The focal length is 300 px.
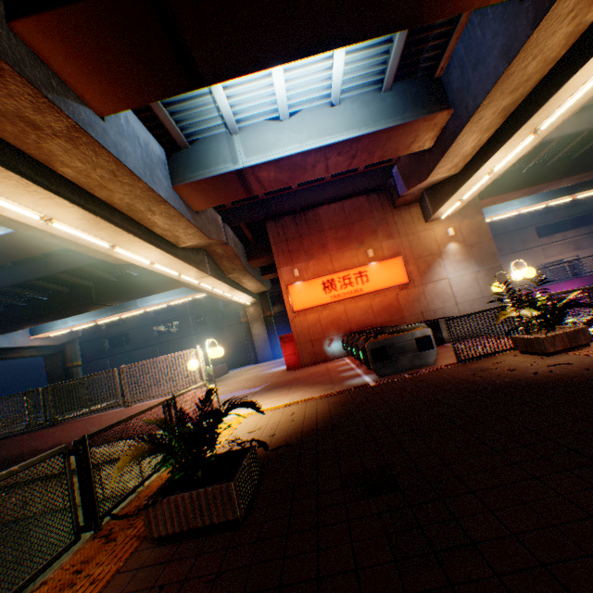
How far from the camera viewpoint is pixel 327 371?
12.7 meters

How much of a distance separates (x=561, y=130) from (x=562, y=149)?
7.74 feet

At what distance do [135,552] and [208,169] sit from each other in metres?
9.97

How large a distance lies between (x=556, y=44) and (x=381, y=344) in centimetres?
833

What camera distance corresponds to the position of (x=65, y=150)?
6375 millimetres

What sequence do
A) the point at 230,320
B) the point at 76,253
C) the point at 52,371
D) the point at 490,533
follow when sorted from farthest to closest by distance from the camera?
the point at 230,320 → the point at 52,371 → the point at 76,253 → the point at 490,533

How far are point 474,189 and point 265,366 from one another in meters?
18.5

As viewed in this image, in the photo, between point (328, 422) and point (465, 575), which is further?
point (328, 422)

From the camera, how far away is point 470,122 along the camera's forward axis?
9.20 meters

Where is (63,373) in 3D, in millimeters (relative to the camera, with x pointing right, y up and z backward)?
(-24597, -8167, -31297)

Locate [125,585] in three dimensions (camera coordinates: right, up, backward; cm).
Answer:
(-153, -258, -265)

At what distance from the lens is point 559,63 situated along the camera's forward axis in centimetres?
744

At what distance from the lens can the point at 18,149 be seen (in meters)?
6.02

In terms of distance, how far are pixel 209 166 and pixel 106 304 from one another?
17848 millimetres

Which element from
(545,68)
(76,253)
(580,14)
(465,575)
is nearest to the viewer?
(465,575)

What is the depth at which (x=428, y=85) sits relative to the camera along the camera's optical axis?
9891mm

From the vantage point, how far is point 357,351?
10797 mm

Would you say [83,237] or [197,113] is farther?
[197,113]

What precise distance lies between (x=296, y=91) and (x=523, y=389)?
389 inches

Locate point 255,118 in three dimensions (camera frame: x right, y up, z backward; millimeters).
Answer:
(-1407, 6086, -10117)

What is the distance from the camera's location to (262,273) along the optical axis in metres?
26.6

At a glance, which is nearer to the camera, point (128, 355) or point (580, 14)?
point (580, 14)

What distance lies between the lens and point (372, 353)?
8.85 metres
